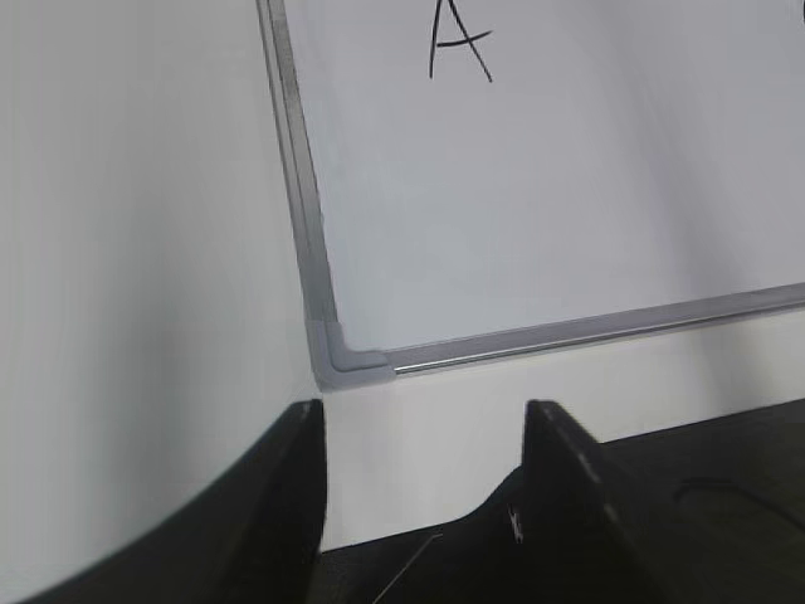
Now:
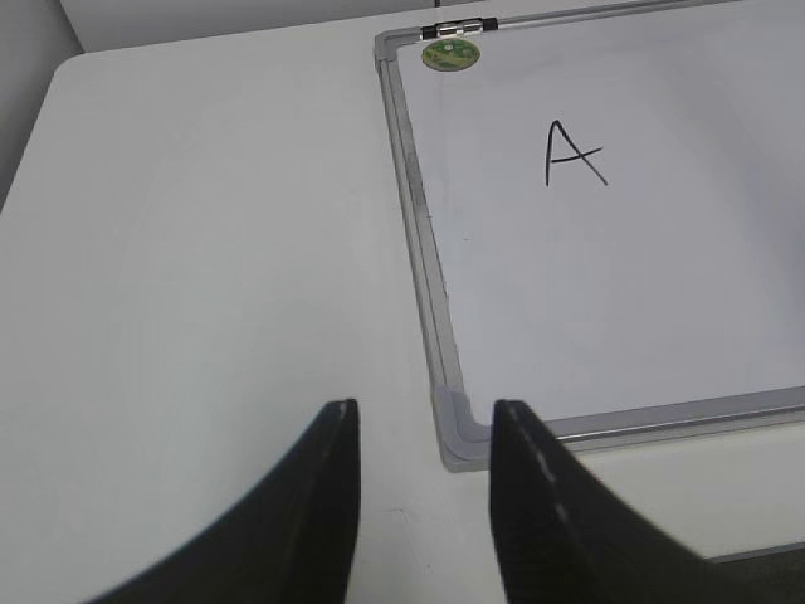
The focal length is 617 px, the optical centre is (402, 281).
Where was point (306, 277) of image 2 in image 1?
[167, 185]
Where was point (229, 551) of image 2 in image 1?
on the gripper
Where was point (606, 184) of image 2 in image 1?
[491, 80]
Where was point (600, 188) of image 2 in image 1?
[486, 83]
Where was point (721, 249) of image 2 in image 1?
[588, 166]
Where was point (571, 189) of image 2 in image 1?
[457, 83]
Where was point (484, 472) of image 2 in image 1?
[355, 396]
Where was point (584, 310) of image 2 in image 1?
[455, 232]
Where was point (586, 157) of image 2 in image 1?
[474, 43]
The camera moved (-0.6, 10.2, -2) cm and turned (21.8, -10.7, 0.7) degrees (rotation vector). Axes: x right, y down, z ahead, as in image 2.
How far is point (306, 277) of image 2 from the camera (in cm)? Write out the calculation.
In image 1: (167, 185)
Lens distortion: small
Without the rotation = (167, 185) rotated by (-21.8, 10.7, -0.7) degrees = (291, 425)
Parallax in y = 425 - 277 = 148 px
Pixels from centre = 425 - 281 = 144 px
Depth = (focal length · move down - pixels from centre · move ahead) / parallax = (617 · 10.2 - 144 · (-2)) / 148 = (6293.4 - (-288)) / 148 = 6581.4 / 148 = 44.5 cm
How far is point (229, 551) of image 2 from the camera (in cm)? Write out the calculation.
In image 1: it moves with the camera, so can't triangulate
Depth by eye ≈ 7.1 cm
